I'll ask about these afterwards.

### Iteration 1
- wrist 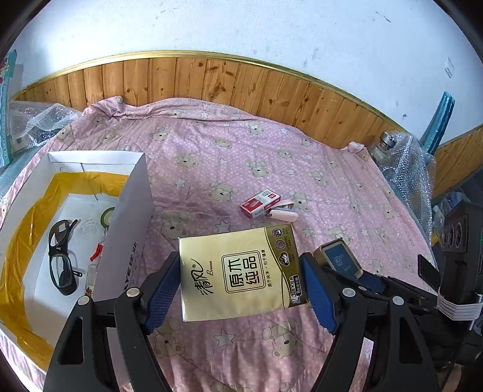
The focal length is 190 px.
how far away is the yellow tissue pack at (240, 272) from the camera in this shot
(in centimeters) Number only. 9.9
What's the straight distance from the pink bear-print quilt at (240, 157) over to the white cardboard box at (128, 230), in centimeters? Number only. 34.1
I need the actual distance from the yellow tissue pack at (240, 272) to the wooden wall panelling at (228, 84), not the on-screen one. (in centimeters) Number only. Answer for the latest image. 55.5
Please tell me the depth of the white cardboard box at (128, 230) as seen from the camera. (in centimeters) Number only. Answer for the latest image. 19.7

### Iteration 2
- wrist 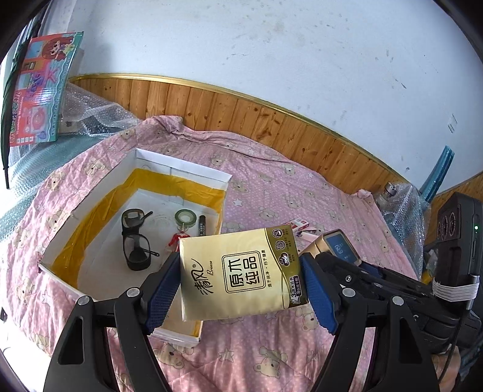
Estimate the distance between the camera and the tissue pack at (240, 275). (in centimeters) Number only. 9.8
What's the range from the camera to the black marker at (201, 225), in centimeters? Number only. 39.5
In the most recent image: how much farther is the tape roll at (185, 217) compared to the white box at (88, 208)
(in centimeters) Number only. 17.9

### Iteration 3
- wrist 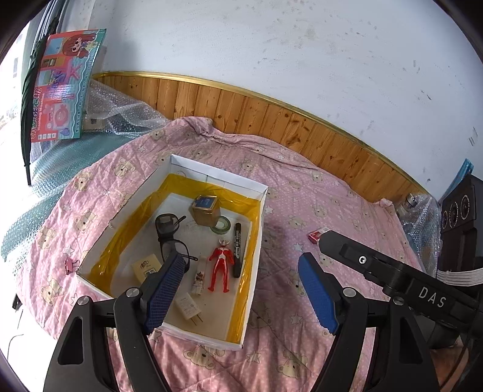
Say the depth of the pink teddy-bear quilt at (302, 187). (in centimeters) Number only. 64.6
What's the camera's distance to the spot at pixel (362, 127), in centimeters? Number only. 58.6
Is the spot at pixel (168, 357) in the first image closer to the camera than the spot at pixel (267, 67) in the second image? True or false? true
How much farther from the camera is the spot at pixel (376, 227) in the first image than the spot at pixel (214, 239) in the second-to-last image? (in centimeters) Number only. 30.2
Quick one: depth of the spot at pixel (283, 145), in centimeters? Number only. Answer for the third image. 71.0
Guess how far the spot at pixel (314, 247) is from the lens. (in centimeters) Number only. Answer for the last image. 45.8
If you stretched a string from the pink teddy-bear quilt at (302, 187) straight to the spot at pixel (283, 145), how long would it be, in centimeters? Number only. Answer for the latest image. 18.9
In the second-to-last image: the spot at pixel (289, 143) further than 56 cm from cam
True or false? true
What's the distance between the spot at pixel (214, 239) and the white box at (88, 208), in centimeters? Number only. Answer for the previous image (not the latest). 25.8
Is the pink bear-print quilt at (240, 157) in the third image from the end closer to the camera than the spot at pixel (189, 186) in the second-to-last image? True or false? false
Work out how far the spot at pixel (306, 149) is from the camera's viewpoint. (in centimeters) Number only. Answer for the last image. 69.9
